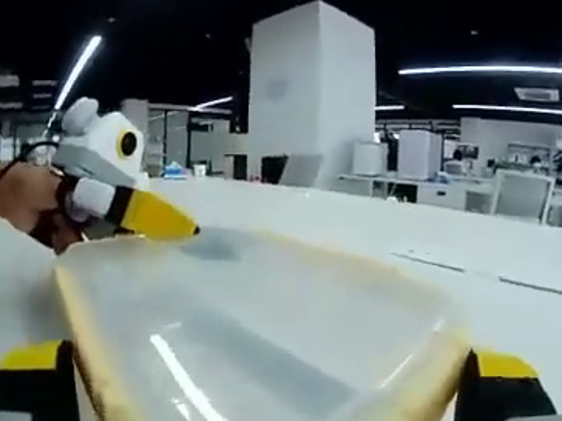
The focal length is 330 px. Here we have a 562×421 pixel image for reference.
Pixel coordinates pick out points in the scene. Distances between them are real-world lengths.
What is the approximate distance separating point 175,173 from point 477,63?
14.337ft

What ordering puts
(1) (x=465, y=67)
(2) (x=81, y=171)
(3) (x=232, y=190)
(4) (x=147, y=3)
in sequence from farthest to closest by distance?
1. (1) (x=465, y=67)
2. (4) (x=147, y=3)
3. (3) (x=232, y=190)
4. (2) (x=81, y=171)

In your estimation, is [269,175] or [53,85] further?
[53,85]

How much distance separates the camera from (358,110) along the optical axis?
10.948ft

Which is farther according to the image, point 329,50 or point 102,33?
point 102,33

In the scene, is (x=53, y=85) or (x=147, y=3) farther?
(x=53, y=85)

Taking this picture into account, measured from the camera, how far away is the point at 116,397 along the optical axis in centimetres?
6.6

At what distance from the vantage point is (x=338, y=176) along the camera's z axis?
10.165 feet

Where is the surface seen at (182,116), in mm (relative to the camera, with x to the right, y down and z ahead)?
(-1718, -1664, 5403)

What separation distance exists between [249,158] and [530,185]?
9.429 feet

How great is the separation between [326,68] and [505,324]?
3099mm

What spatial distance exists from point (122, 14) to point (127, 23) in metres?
0.250

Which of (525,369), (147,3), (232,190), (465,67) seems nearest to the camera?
(525,369)

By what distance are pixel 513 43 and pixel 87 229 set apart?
15.237ft

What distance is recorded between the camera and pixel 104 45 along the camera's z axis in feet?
12.352

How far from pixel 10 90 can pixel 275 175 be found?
18.492 ft

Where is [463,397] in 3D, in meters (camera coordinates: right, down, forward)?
(0.057, 0.057, 0.076)

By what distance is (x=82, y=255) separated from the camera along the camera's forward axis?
0.513 ft

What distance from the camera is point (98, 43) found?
3.526 m

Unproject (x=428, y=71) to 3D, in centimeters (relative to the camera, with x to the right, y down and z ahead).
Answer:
(229.5, -213.3, 434.8)

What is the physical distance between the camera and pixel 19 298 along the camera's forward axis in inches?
9.38

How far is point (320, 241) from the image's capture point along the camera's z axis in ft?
1.749

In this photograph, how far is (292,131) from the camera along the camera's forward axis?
10.443ft
